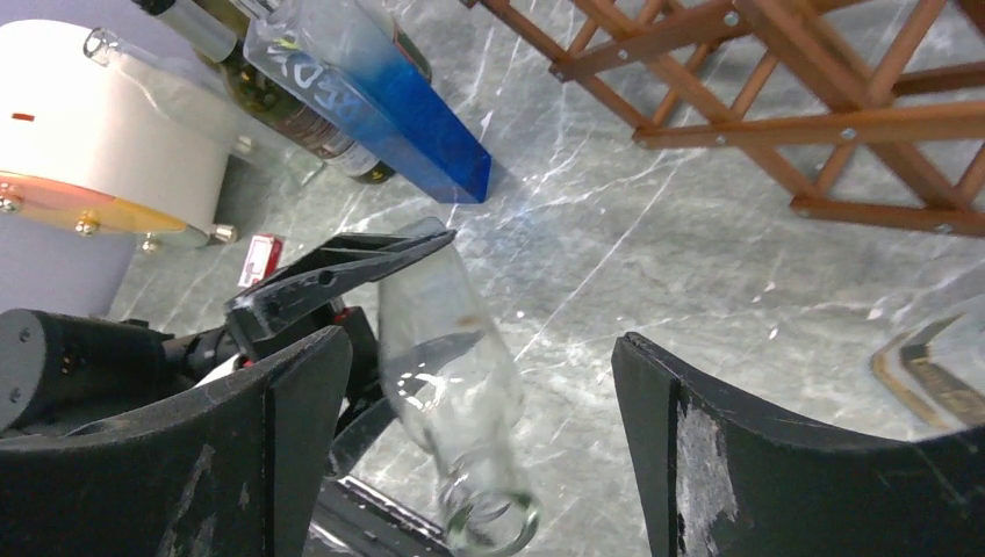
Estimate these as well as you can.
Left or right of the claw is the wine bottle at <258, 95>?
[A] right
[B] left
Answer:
B
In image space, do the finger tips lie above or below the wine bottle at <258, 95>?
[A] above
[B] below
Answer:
B
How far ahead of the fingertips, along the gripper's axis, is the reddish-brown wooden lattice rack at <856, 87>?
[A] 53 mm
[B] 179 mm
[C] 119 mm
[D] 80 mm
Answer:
B
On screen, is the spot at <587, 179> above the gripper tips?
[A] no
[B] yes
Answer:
B
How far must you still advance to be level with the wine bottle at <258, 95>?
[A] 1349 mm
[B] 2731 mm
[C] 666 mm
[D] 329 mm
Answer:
D
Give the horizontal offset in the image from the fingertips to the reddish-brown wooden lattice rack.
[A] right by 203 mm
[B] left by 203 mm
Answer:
A
